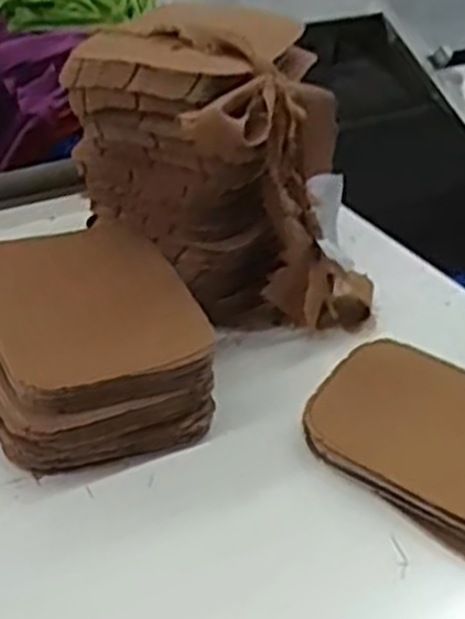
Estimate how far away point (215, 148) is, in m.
0.472
